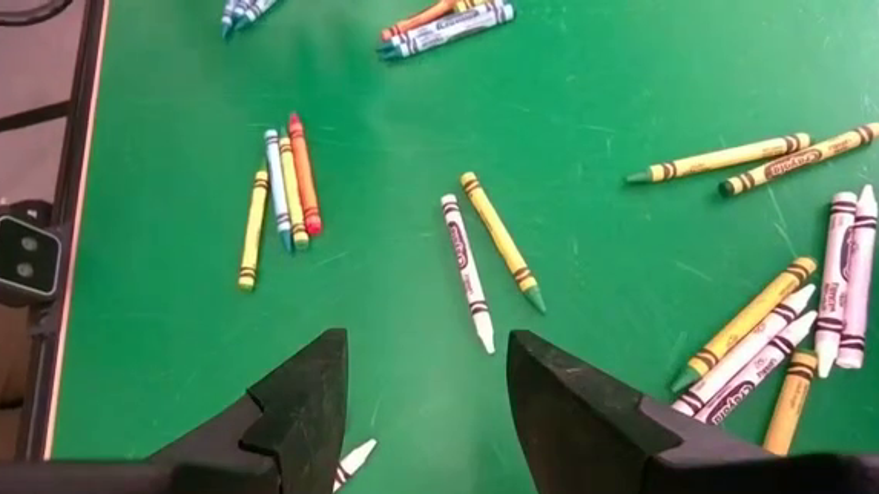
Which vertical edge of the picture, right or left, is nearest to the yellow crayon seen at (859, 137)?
Right.
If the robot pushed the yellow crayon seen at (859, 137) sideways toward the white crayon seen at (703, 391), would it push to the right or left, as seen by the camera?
Left.
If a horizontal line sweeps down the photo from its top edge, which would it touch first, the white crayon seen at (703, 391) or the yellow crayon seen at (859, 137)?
The yellow crayon.
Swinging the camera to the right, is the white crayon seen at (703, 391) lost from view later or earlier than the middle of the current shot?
Later.
